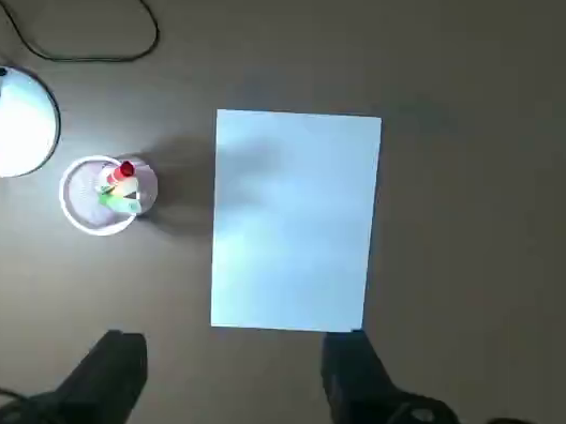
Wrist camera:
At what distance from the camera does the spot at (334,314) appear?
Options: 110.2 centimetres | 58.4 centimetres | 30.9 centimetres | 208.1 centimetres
58.4 centimetres
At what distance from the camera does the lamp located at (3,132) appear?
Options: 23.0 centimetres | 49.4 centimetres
49.4 centimetres
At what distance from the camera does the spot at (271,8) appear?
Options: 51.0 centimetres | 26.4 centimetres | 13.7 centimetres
51.0 centimetres
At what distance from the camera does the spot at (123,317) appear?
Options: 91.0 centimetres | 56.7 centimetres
56.7 centimetres
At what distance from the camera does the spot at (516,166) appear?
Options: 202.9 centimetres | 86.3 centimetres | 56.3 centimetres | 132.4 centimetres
56.3 centimetres
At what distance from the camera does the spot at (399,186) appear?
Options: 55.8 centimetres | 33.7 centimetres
55.8 centimetres
